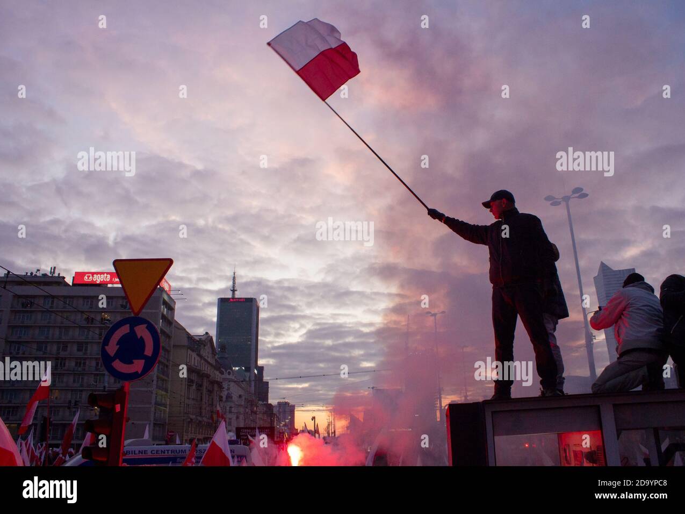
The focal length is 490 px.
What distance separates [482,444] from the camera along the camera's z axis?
4.66 metres

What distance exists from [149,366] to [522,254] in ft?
14.5

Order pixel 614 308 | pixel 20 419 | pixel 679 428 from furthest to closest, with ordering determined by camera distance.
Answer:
pixel 20 419, pixel 614 308, pixel 679 428

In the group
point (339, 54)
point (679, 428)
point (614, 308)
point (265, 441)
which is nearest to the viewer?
point (679, 428)

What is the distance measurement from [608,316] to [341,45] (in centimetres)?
523

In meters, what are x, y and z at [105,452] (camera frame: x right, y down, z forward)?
(-2.46, 2.03, 5.16)

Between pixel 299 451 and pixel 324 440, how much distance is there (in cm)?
569

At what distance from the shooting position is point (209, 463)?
309 inches

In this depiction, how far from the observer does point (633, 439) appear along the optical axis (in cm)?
528

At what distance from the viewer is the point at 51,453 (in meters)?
28.8

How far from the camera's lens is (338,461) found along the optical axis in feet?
82.1

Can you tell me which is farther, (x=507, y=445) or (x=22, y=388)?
(x=22, y=388)

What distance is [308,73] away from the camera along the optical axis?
7280mm

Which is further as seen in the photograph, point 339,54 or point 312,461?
point 312,461

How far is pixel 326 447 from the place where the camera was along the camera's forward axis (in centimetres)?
2918

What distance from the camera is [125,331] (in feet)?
18.5

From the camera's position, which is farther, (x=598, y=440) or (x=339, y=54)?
(x=339, y=54)

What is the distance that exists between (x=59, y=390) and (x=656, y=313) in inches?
3584

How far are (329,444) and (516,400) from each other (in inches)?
1088

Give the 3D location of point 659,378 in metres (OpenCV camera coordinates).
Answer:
(3.25, 1.24, 5.06)

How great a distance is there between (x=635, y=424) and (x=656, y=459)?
33 cm

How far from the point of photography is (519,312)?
564 centimetres

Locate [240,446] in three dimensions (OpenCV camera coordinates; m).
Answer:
(-3.36, 6.26, 16.39)
